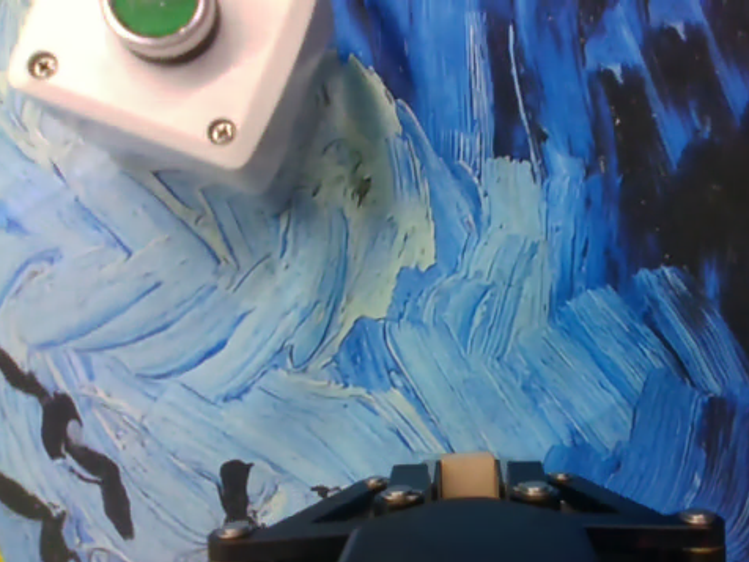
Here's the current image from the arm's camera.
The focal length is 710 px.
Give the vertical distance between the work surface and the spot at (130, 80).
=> 0.071 metres
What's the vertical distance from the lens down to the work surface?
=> 0.269 metres
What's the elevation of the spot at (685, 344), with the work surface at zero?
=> 0.000 metres
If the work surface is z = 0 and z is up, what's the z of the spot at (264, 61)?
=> 0.070 metres
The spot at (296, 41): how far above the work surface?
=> 0.068 metres
